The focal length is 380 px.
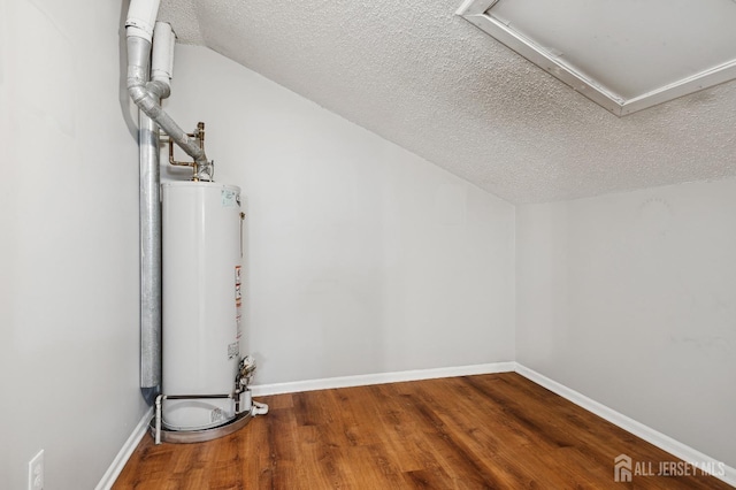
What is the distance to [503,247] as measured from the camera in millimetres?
2951

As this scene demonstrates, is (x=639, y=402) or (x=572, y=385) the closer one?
(x=639, y=402)

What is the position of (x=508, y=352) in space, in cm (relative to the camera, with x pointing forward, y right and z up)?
(297, 109, -84)

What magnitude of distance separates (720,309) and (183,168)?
9.22 feet

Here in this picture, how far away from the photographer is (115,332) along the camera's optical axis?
5.36 feet

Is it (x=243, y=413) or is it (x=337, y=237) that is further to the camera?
(x=337, y=237)

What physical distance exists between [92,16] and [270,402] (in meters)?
2.12

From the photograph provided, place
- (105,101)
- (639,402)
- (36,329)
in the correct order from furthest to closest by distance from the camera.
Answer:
(639,402) → (105,101) → (36,329)

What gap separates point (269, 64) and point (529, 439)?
2517 millimetres

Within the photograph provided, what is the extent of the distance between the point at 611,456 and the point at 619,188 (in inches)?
51.8

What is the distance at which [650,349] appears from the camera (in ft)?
6.19

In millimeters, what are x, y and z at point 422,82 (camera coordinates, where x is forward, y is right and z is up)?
(1886, 269, 802)

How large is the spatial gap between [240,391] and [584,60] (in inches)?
87.1

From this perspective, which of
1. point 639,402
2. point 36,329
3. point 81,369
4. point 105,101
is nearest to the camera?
point 36,329

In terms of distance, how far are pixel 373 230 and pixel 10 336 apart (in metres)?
1.99

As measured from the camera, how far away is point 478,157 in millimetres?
2395

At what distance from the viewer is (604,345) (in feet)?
7.04

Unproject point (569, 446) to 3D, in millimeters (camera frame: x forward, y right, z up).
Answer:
(1843, 972, -972)

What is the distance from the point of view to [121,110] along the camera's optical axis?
1.76 meters

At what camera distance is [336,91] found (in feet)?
7.57

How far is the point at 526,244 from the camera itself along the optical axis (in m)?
2.84

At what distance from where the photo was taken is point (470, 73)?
5.41 feet

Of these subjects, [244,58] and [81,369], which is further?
[244,58]
